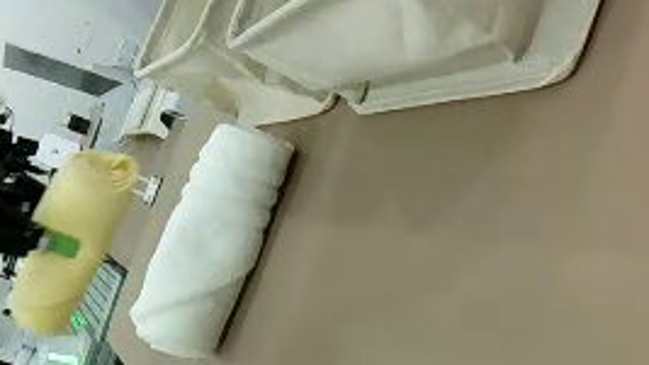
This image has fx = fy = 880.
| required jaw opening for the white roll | 3 inches |
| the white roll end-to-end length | 8 inches |
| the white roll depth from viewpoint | 29 inches |
